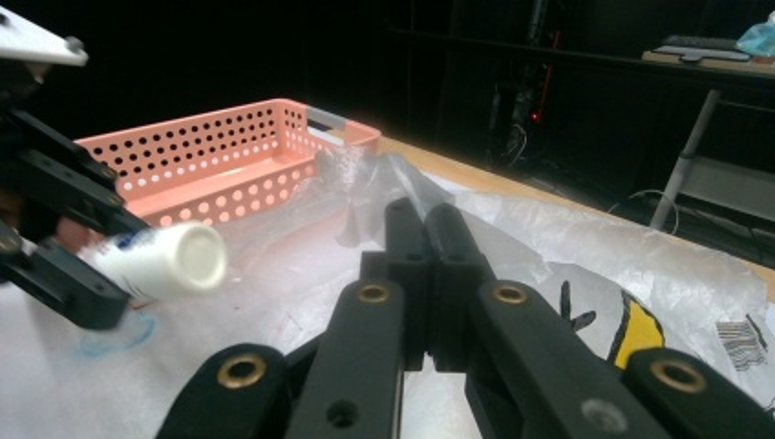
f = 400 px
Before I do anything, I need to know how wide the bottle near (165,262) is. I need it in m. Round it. 0.03 meters
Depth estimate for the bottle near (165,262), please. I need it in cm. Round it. 15 centimeters
